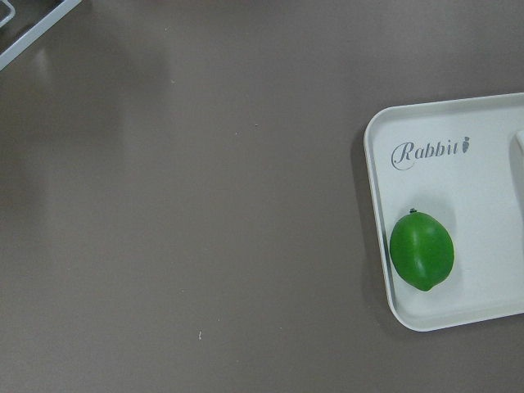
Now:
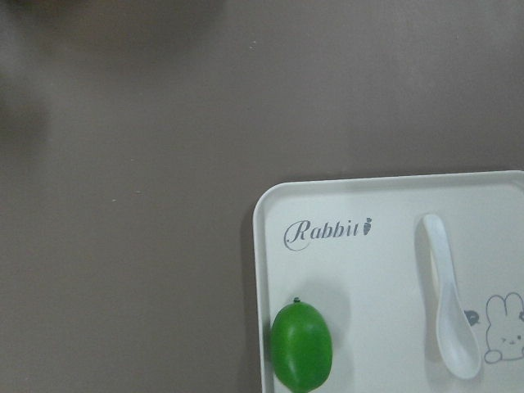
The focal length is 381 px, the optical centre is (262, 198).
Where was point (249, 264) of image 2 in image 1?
[361, 184]
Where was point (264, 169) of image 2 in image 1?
[367, 97]
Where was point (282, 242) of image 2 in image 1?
[390, 163]
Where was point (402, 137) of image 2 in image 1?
[492, 60]
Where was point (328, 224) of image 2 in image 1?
[430, 145]
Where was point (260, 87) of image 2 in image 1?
[357, 20]
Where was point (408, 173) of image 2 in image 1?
[500, 93]
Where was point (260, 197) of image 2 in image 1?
[369, 122]
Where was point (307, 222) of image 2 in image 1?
[411, 143]
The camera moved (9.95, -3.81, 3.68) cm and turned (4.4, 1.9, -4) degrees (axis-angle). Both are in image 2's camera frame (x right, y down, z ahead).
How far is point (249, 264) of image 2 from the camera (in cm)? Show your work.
Match in image 1: (361, 184)
Lens distortion: small
Without the rotation = (361, 184) rotated by (-4.4, -1.9, 4) degrees = (347, 220)
Parallax in x = 347 − 249 = 98 px
Pixels from centre = 347 − 262 = 85 px
Depth = (focal length × move right − pixels from centre × move ahead) / parallax = (381 × 9.95 − 85 × 3.68) / 98 = (3790.95 − 312.8) / 98 = 3478.15 / 98 = 35.5 cm
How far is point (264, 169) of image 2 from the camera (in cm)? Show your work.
Match in image 1: (367, 97)
Lens distortion: small
Without the rotation = (367, 97) rotated by (-4.4, -1.9, 4) degrees = (358, 135)
Parallax in x = 358 − 264 = 94 px
Pixels from centre = 358 − 262 = 96 px
Depth = (focal length × move right − pixels from centre × move ahead) / parallax = (381 × 9.95 − 96 × 3.68) / 94 = (3790.95 − 353.28) / 94 = 3437.67 / 94 = 36.6 cm
